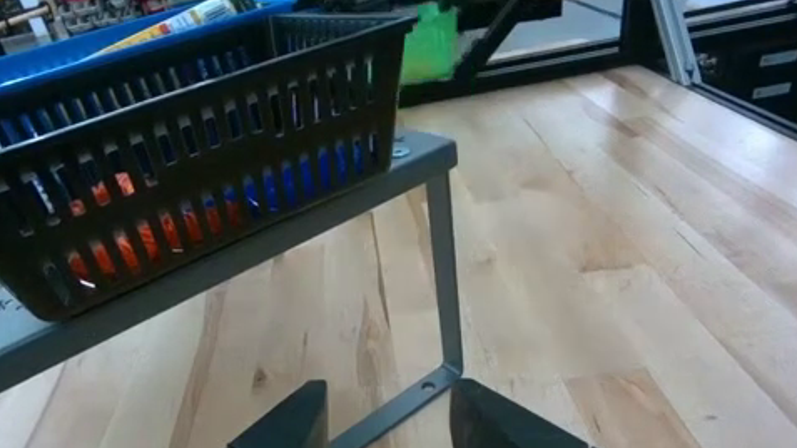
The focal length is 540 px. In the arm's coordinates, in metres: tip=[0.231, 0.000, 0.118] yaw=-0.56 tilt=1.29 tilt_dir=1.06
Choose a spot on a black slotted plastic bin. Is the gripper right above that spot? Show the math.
Black slotted plastic bin: at (94, 176)
Going straight down, the gripper lands: below the picture
Gap right in the picture ≈ -0.072 m
Gap up in the picture ≈ 0.061 m
Picture right, in the arm's axes = (cos(yaw), sin(yaw)) = (cos(-0.56), sin(-0.56)) = (0.847, -0.531)
Picture up, in the arm's axes = (-sin(yaw), cos(yaw)) = (0.531, 0.847)
Move = gap right × picture right + gap up × picture up = -0.072 × (0.847, -0.531) + 0.061 × (0.531, 0.847) = (-0.029, 0.090) m
Goal = tip + move = (0.231, 0.000) + (-0.029, 0.090) = (0.202, 0.090) m
Distance to move = √((-0.029)² + 0.090²) = 0.095 m
Lined up (within 0.02 m)? 0.095 ≥ 0.02, so no
